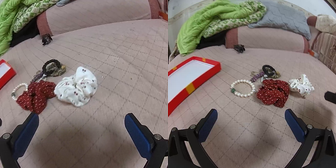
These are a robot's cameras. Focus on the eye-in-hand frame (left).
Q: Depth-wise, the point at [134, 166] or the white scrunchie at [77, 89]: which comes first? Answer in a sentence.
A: Of the white scrunchie at [77, 89] and the point at [134, 166], the one nearer the lens is the point at [134, 166].
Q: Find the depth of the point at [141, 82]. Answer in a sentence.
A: Seen from the camera, the point at [141, 82] lies at a depth of 0.210 m.
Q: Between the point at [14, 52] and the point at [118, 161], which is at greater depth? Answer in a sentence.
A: As for the point at [14, 52] and the point at [118, 161], the farther away is the point at [14, 52].
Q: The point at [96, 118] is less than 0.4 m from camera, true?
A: yes
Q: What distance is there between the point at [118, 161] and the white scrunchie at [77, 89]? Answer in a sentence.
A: Taking depth into account, the point at [118, 161] and the white scrunchie at [77, 89] are 0.141 m apart.
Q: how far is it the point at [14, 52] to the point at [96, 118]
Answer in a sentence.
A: Measured point to point, the point at [14, 52] and the point at [96, 118] are 0.633 m apart.
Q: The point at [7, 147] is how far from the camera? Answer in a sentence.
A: The point at [7, 147] sits 0.051 m from the camera.
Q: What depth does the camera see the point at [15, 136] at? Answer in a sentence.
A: In camera coordinates, the point at [15, 136] has a depth of 0.064 m.
